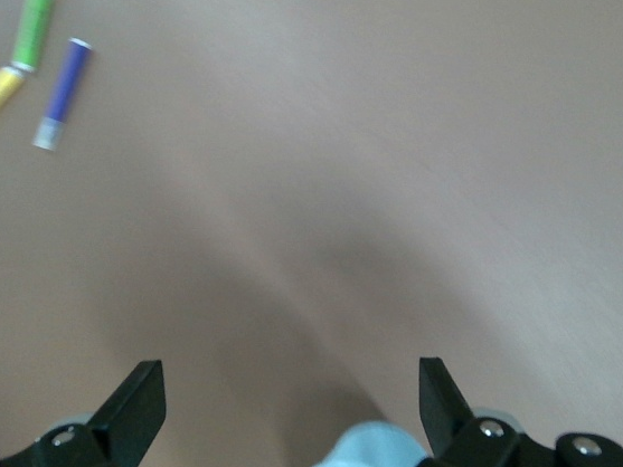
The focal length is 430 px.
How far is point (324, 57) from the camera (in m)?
0.400
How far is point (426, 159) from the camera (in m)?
0.354
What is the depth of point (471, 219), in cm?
33.5
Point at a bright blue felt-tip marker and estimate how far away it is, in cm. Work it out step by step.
Position in the image: (47, 134)
Edges: (43, 148), (81, 41)
Size in pixels = sqrt((81 - 43)**2 + (148 - 41)**2) = 114 px
Physical size ~ 13.1 cm
Depth = focal length * physical size / size in pixels = 430 * 13.1 / 114 = 49.4 cm
